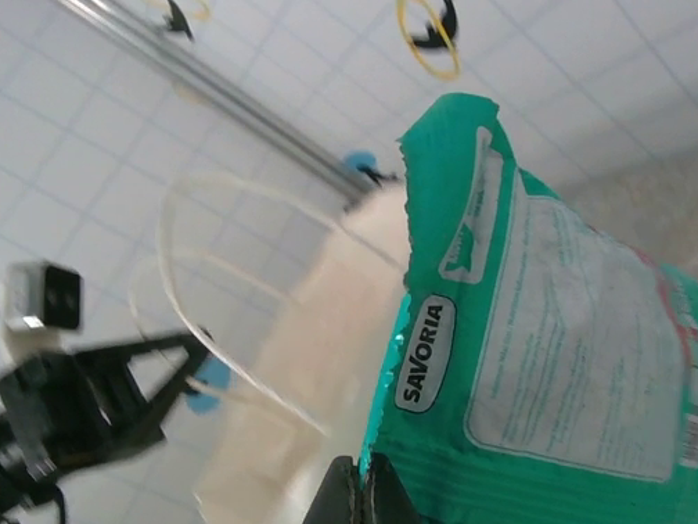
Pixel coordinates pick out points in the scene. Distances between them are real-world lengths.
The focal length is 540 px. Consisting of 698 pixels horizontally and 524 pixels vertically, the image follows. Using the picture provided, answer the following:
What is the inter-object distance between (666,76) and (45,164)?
0.710 m

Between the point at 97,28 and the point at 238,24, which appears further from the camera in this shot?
the point at 97,28

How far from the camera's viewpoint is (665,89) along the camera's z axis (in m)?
0.487

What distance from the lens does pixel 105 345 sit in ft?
1.063

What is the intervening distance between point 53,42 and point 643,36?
69.9 cm

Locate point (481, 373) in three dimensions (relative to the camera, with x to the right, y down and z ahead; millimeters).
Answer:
(26, 22, 107)

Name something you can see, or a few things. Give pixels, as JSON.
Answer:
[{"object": "teal packet", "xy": [567, 354]}]

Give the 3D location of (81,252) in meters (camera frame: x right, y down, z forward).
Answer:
(-0.352, -0.011, 0.710)

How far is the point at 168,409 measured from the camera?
324mm

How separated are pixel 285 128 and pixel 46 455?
627 millimetres

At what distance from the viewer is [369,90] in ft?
2.219

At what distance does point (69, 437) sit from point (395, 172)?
61.3 cm

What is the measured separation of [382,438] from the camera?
95mm

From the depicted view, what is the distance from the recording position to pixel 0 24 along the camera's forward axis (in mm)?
700

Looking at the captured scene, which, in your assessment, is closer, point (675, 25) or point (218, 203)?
point (675, 25)

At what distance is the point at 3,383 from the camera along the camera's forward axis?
29.3 cm

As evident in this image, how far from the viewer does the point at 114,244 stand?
729 millimetres

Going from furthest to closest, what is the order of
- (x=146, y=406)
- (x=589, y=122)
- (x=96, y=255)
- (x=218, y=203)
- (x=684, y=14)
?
(x=218, y=203), (x=96, y=255), (x=589, y=122), (x=684, y=14), (x=146, y=406)
